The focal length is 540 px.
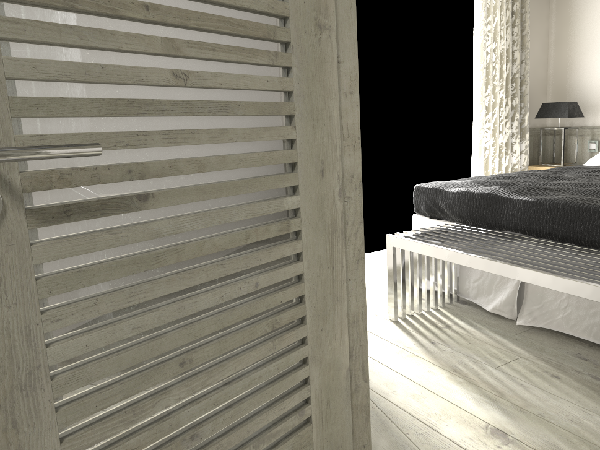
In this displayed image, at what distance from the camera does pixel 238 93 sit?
1.40 metres

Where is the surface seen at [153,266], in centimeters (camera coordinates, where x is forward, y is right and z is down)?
(124, -32, 9)

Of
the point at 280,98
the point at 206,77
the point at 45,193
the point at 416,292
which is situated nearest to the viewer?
the point at 45,193

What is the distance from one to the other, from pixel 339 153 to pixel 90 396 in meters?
0.95

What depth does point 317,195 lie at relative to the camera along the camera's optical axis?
1638 millimetres

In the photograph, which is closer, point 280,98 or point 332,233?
point 280,98

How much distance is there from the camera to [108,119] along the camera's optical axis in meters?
1.16

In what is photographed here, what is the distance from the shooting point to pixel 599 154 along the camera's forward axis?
16.1 ft

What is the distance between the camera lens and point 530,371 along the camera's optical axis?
2.59 metres

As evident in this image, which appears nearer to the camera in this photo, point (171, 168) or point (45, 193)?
point (45, 193)

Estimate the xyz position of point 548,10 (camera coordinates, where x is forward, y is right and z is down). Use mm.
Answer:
(5892, 2848, -2474)

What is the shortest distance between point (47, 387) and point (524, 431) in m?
1.79

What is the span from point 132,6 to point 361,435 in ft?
5.02

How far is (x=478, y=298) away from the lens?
3.52m

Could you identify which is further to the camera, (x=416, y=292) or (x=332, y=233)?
(x=416, y=292)

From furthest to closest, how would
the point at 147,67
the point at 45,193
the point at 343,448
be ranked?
1. the point at 343,448
2. the point at 147,67
3. the point at 45,193

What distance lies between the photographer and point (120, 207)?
1173 mm

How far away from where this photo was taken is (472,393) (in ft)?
7.99

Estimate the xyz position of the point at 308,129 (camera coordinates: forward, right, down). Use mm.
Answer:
(1583, 27, -279)

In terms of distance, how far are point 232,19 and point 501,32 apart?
4.91 meters

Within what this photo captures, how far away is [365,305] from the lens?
1.85 metres

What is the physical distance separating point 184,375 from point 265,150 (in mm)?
608

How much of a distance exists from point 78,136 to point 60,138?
0.03 m
